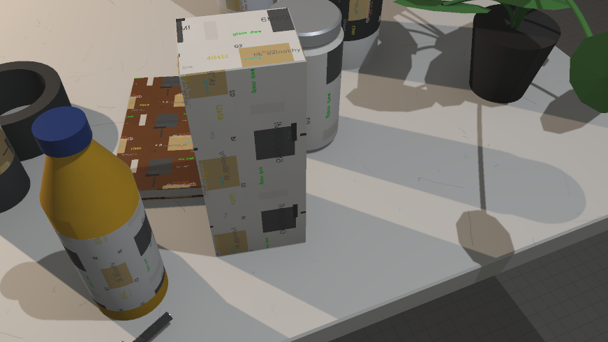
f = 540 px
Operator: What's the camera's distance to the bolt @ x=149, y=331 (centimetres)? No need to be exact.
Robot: approx. 40 cm
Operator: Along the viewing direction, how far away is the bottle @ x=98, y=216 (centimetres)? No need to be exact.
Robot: approx. 33 cm
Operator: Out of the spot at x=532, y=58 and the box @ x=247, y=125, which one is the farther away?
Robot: the spot at x=532, y=58
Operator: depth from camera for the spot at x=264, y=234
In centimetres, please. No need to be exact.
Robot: approx. 45 cm
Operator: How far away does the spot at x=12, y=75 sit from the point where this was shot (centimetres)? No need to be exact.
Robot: approx. 57 cm
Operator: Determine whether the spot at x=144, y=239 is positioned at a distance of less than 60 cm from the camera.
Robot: yes
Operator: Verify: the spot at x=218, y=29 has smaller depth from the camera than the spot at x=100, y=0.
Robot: yes
